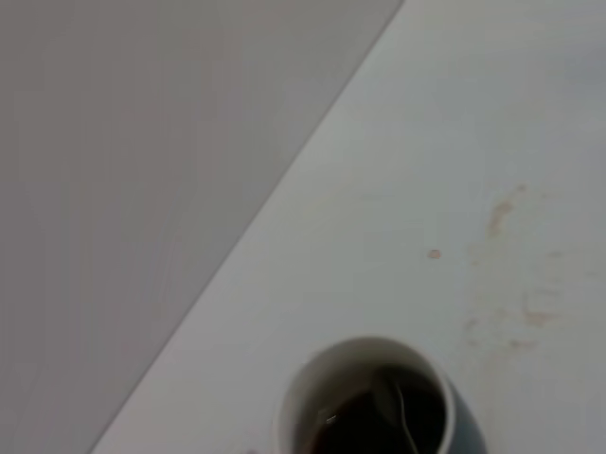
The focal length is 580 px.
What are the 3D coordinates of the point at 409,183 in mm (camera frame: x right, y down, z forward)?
(90, -36, 459)

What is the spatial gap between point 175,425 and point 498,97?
0.36 m

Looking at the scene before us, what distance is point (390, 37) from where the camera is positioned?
0.62 meters

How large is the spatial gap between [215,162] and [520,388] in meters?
0.27

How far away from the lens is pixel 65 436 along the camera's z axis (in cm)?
37.7

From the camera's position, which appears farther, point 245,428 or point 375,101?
point 375,101

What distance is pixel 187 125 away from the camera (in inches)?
16.40

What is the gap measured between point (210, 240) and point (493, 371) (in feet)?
0.77

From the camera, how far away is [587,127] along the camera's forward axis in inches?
17.00

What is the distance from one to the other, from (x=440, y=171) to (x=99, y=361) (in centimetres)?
28.8

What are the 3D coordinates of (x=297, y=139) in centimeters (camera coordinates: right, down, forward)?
(0.1, -8.4, 53.6)

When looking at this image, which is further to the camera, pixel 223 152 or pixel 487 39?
pixel 487 39

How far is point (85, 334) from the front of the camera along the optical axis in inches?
14.82

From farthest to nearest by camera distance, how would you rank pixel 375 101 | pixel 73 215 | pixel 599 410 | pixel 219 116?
1. pixel 375 101
2. pixel 219 116
3. pixel 73 215
4. pixel 599 410

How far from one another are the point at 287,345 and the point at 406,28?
15.58 inches

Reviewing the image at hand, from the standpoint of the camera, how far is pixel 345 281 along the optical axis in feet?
1.36

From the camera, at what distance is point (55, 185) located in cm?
33.9

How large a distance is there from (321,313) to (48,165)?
19.9 centimetres

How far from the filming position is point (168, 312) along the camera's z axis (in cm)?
43.5

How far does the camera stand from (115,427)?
0.40 metres

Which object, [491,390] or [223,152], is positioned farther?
[223,152]

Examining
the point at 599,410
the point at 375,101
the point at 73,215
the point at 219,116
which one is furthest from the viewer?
the point at 375,101

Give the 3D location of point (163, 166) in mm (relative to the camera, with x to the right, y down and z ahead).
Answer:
(-93, -44, 405)
